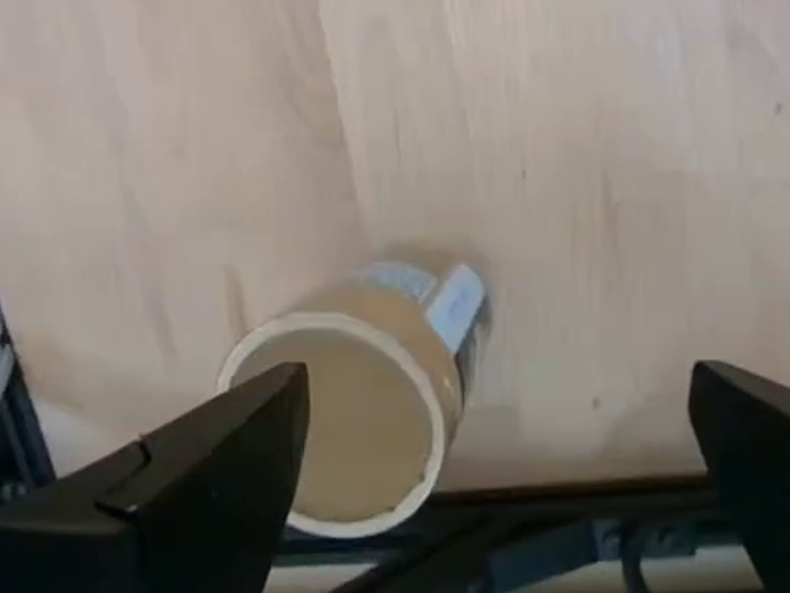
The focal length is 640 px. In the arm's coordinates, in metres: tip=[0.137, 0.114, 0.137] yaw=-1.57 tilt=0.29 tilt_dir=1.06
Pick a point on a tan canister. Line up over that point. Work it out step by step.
Tan canister: pixel (382, 333)
Spot straight below the gripper: (557, 249)
Error right in the image ≈ -0.030 m
Error up in the image ≈ -0.001 m
Image right, in the arm's axes = (cos(yaw), sin(yaw)) = (cos(-1.57), sin(-1.57)) = (0.001, -1.000)
Image up, in the arm's axes = (-sin(yaw), cos(yaw)) = (1.000, 0.001)
Move = error right × image right + error up × image up = -0.030 × (0.001, -1.000) + (-0.001) × (1.000, 0.001) = (-0.001, 0.030) m
Target = tip + move = (0.137, 0.114) + (-0.001, 0.030) = (0.136, 0.144) m
Distance to move = √((-0.001)² + 0.030²) = 0.030 m
Lined up before moving (within 0.02 m)? 0.030 ≥ 0.02, so no
